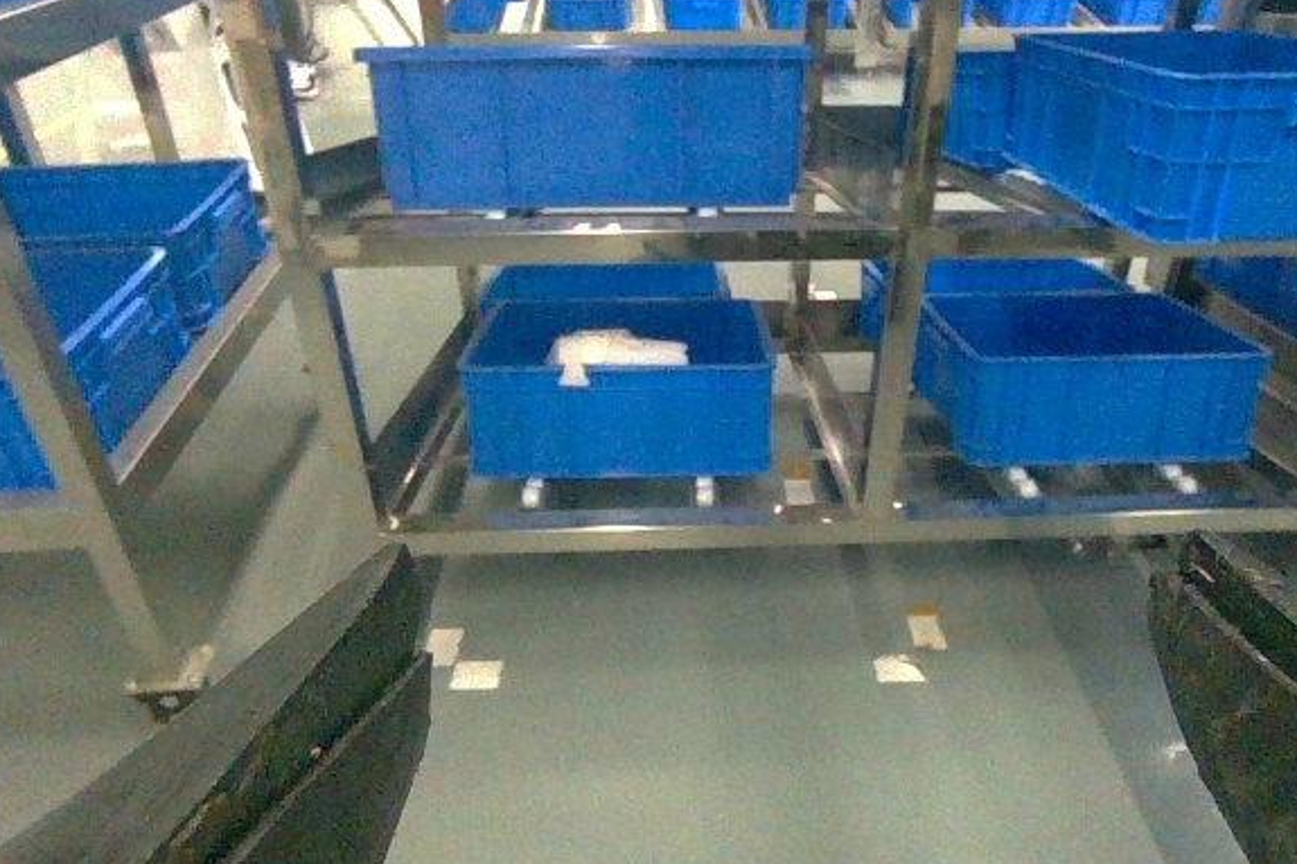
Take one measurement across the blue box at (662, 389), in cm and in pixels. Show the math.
True size ≈ 40.1 cm
Edges: (465, 389), (770, 389)
Apparent size = 770 - 465 = 305 px
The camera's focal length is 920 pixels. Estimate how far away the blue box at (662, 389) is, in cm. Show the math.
Depth = focal length * true size / apparent size = 920 * 40.1 / 305 = 121.0 cm
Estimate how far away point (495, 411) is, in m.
1.22
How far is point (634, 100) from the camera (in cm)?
95.8
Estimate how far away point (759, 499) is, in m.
1.50
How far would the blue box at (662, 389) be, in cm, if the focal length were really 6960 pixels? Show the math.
Depth = focal length * true size / apparent size = 6960 * 40.1 / 305 = 915.1 cm
